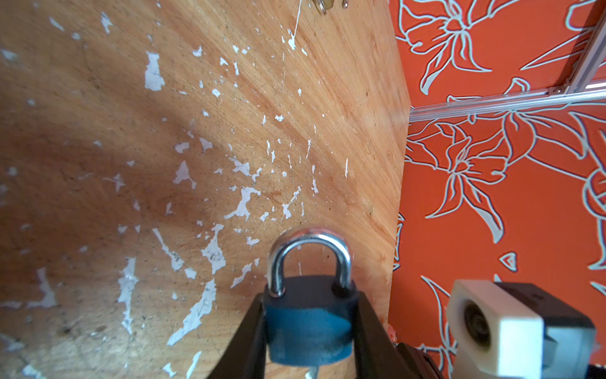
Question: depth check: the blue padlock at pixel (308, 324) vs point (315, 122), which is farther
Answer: Point (315, 122) is farther.

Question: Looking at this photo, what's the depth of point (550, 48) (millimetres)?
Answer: It's about 507 millimetres away.

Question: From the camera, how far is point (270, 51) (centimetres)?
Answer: Roughly 19.1 centimetres.

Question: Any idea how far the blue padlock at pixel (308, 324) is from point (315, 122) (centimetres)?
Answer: ~21.1 centimetres

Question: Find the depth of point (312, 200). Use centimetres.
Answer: 25.0 centimetres or so.

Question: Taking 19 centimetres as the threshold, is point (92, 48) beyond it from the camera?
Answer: No

